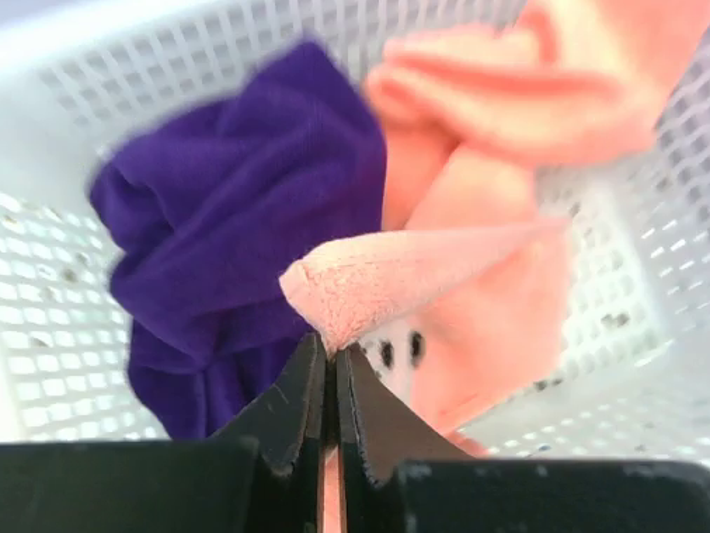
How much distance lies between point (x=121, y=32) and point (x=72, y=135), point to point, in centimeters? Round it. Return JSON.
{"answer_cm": 6}
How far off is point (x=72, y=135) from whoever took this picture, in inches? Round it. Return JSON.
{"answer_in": 10}
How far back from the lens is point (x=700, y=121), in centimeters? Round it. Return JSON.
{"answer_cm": 29}
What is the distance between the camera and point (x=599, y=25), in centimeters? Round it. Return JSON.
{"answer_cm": 25}
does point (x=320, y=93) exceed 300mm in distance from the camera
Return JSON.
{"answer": false}
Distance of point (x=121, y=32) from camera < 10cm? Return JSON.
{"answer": false}
